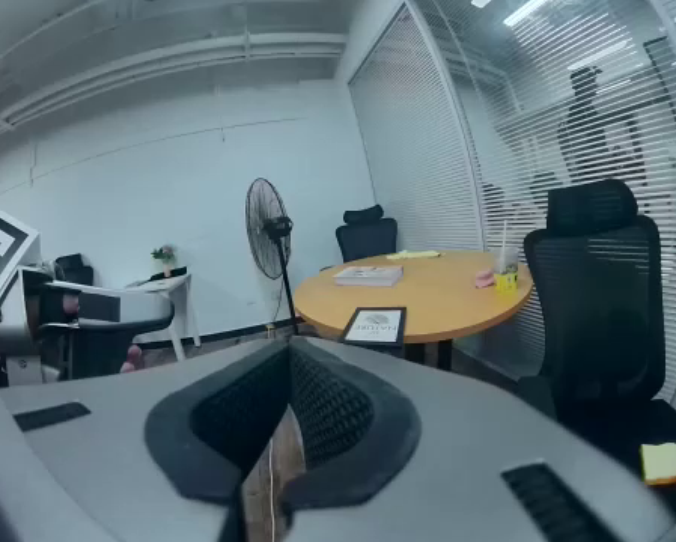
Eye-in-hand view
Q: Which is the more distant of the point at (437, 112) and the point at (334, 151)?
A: point at (334, 151)
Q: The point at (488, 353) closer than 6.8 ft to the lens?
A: yes
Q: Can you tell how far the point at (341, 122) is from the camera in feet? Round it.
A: 7
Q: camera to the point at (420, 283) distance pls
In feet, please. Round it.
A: 3
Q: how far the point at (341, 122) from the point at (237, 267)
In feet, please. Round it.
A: 6
